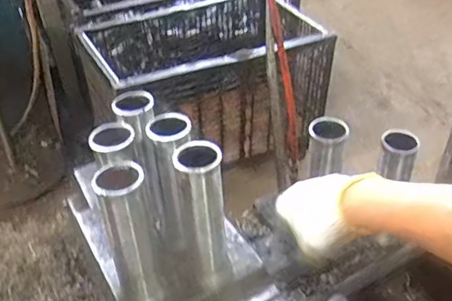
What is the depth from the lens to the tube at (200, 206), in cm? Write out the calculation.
Edge pixels: (195, 140), (213, 288)
Actual size across the view ≈ 17.5 cm
Size in the image = √((213 − 195)² + (288 − 140)²) = 149 px
Focal length ≈ 510 px
Distance = focal length × actual size / size in the image = 510 × 17.5 / 149 = 59.9 cm
